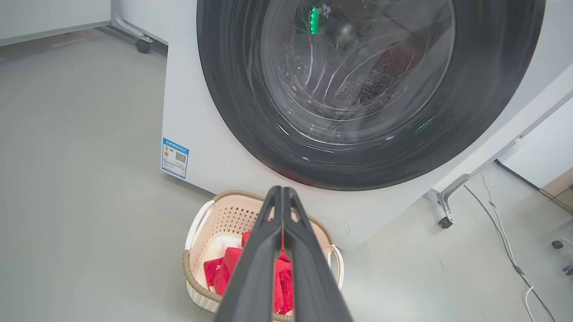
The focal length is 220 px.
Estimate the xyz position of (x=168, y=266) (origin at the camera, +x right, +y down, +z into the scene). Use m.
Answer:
(-0.232, 0.218, 0.430)

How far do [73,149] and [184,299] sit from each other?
434 millimetres

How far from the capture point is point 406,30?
0.320 meters

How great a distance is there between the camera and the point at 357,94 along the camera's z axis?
394mm

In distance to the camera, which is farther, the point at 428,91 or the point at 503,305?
the point at 503,305

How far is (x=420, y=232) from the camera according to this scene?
899 mm

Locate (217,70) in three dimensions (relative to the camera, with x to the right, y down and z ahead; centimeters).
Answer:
(-11.7, -14.7, 37.4)

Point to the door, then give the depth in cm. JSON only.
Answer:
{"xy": [233, 90], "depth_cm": 38.8}

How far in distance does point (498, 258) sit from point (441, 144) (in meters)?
1.211

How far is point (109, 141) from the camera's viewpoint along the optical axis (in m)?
0.556

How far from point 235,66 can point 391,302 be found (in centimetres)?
71.2

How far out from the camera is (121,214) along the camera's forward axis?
45.5 centimetres

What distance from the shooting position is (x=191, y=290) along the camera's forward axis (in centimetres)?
32.0

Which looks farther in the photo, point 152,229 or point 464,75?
point 152,229

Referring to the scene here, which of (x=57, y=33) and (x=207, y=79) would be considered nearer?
(x=207, y=79)

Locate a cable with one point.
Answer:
(510,255)

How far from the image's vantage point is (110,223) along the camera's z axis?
0.435 meters

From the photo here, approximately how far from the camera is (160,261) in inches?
16.89

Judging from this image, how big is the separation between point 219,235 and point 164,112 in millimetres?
301
